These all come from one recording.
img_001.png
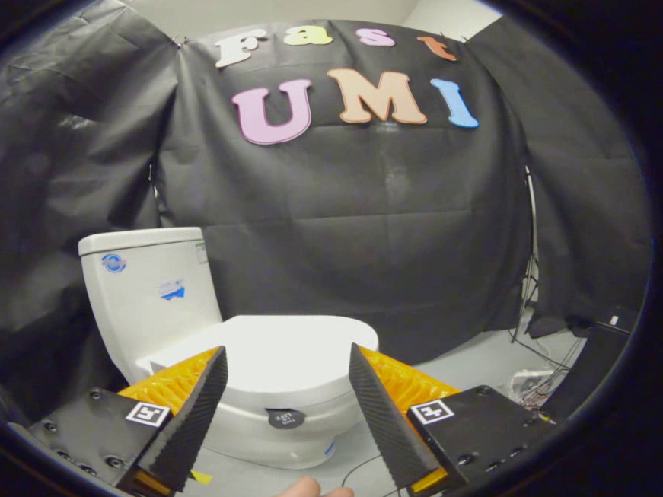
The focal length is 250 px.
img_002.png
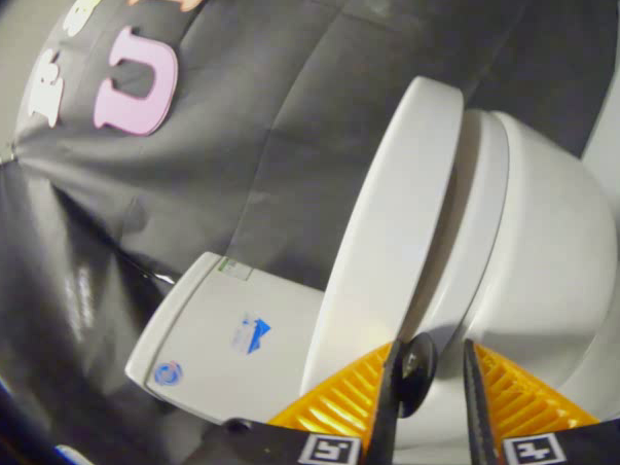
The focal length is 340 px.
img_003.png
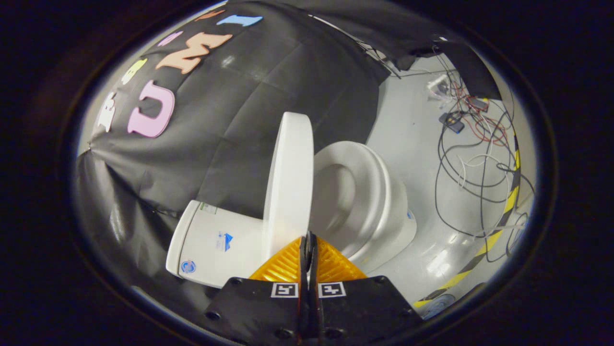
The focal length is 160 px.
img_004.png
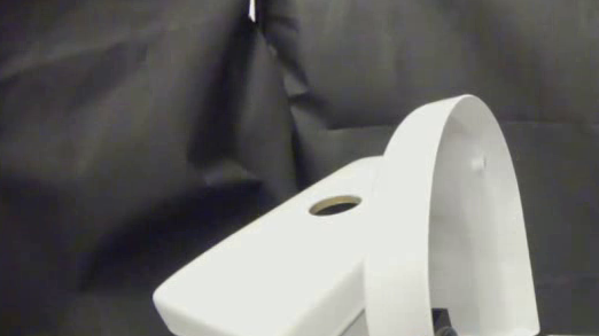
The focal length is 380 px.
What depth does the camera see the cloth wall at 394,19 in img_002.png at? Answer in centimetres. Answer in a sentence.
In camera coordinates, the cloth wall at 394,19 in img_002.png has a depth of 52.9 centimeters.

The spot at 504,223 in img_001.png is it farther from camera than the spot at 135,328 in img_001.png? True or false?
true

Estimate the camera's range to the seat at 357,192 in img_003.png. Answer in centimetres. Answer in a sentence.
Seen from the camera, the seat at 357,192 in img_003.png lies at a depth of 25.0 centimeters.

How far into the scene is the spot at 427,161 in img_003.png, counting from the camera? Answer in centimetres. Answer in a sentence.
Looking through the camera, the spot at 427,161 in img_003.png is about 50.8 centimeters away.

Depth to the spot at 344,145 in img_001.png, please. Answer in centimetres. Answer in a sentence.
The camera is separated from the spot at 344,145 in img_001.png by 75.4 centimeters.

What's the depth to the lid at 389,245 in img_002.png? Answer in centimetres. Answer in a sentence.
The lid at 389,245 in img_002.png lies at roughly 14.8 centimeters from the camera.

